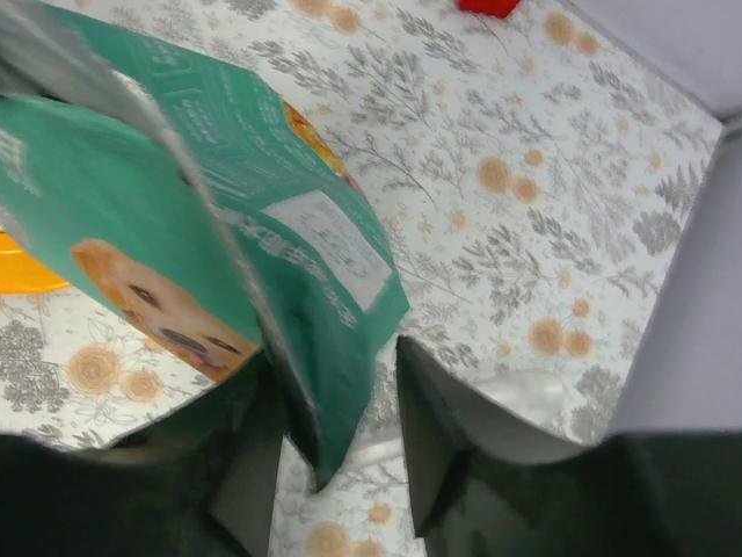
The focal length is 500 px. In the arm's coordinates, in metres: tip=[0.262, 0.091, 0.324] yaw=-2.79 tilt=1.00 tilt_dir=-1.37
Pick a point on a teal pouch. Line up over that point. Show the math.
Teal pouch: at (177, 196)
Spot straight below the gripper: (267, 341)
Error right in the image ≈ -0.047 m
Error up in the image ≈ 0.041 m
Image right, in the arm's axes = (cos(yaw), sin(yaw)) = (cos(-2.79), sin(-2.79)) = (-0.939, -0.344)
Image up, in the arm's axes = (-sin(yaw), cos(yaw)) = (0.344, -0.939)
Move = error right · image right + error up · image up = -0.047 · (-0.939, -0.344) + 0.041 · (0.344, -0.939) = (0.058, -0.022) m
New position = tip + move = (0.262, 0.091) + (0.058, -0.022) = (0.320, 0.069) m
Distance to move = √(0.058² + (-0.022)²) = 0.062 m
Lined up before moving (within 0.02 m)? 0.062 ≥ 0.02, so no
